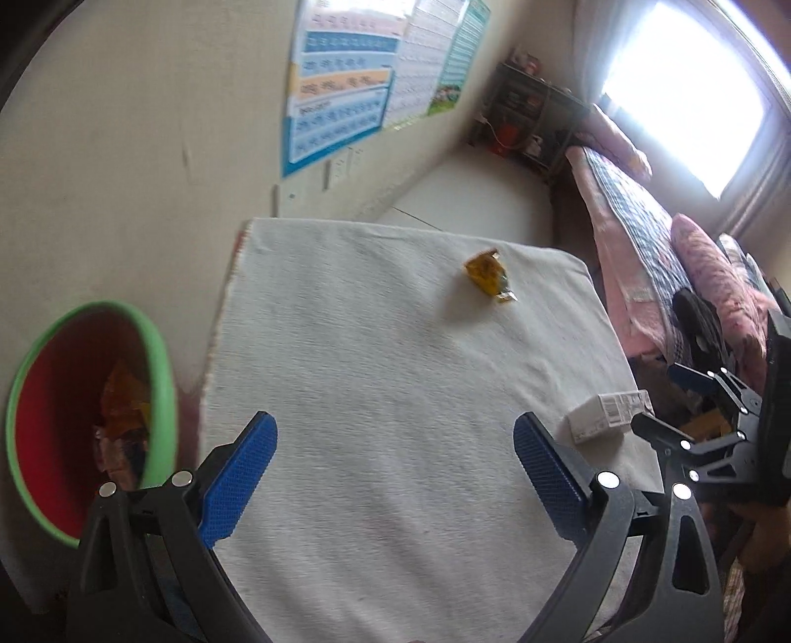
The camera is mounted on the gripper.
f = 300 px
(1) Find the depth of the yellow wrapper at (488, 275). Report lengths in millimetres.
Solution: 346 mm
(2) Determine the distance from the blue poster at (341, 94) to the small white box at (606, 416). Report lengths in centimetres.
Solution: 69.8 cm
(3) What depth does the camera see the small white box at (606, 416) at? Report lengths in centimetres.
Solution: 23.9 cm
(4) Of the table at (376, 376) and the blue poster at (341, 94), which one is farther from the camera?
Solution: the blue poster
